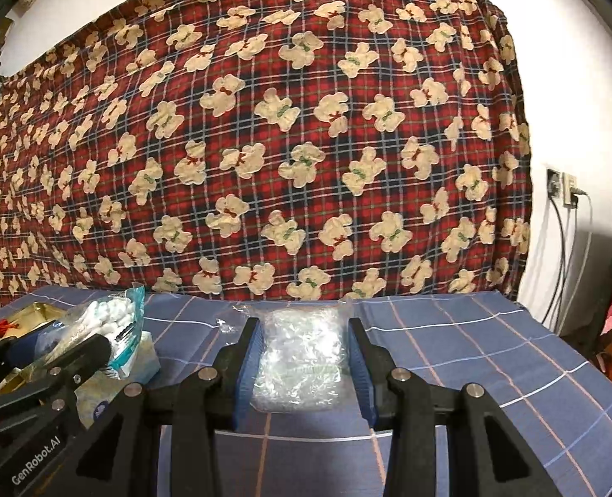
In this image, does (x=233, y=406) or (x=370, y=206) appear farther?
(x=370, y=206)

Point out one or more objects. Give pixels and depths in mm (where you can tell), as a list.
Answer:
- clear plastic packet (301, 364)
- blue checked bedsheet (445, 347): 285 mm

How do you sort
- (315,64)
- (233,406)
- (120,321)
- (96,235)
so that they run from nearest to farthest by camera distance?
(233,406) < (120,321) < (315,64) < (96,235)

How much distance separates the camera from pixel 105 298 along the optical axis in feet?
0.418

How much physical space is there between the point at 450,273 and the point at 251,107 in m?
0.470

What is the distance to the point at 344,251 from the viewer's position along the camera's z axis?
441 millimetres

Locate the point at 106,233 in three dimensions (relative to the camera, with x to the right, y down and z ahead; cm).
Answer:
(-40.2, -3.6, 40.3)

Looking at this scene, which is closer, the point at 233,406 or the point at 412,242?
the point at 233,406

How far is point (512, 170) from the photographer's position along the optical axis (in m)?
0.368

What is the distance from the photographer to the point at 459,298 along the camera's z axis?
1.396ft

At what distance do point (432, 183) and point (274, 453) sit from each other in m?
0.445

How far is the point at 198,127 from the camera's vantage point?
1.199 feet

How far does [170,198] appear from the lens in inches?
15.59

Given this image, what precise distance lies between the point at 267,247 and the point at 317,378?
35.1 centimetres

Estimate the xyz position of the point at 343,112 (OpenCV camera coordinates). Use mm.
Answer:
(63, -225, 380)

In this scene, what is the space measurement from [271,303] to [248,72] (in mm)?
395

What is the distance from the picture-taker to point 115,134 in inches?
13.89

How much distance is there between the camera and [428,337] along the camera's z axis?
0.313m
